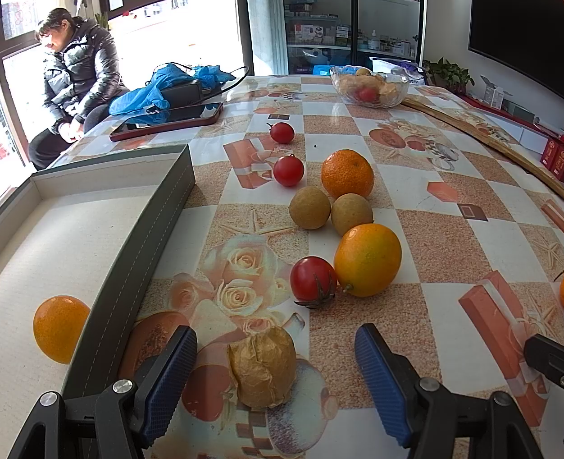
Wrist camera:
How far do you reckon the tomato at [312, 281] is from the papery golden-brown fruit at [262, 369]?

Approximately 0.047 metres.

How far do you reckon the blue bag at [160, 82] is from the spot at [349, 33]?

Approximately 1.621 metres.

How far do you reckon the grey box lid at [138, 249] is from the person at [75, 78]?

Approximately 1.375 metres.

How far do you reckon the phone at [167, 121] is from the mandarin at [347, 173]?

Approximately 0.277 metres.

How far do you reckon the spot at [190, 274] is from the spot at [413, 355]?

Approximately 0.123 metres.

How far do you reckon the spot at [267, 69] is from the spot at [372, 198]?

Approximately 1.455 metres.

